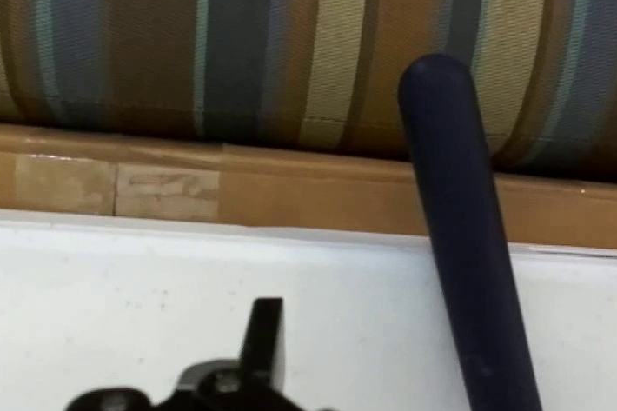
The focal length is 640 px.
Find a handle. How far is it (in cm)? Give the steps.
Position in the image: (440, 110)
Endpoints: (436, 265), (508, 249)
Span in the image = sqrt((508 - 436)**2 + (265 - 249)**2) = 74 px
True span ~ 2.2 cm
Distance = focal length * true span / span in the image = 640 * 2.2 / 74 = 19.0 cm
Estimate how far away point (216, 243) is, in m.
0.21
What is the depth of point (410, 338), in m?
0.22
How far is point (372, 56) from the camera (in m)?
0.25
